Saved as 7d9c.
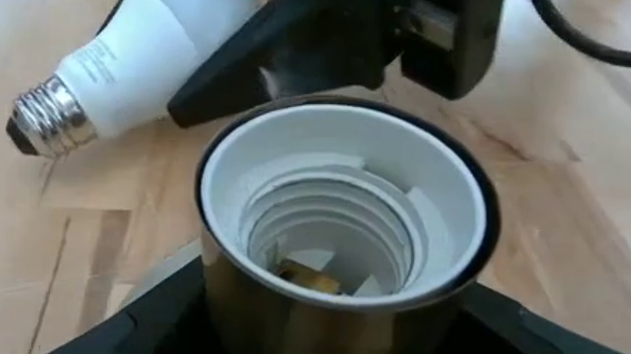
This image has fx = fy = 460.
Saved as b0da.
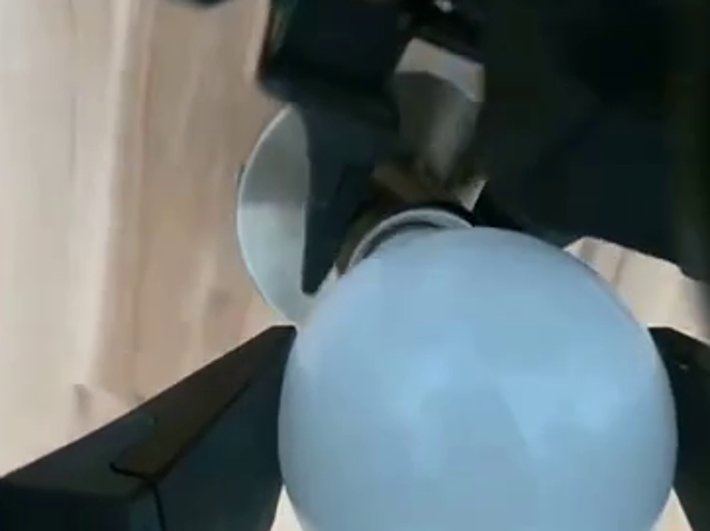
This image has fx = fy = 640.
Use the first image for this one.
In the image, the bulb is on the left.
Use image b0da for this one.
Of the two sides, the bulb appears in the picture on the right.
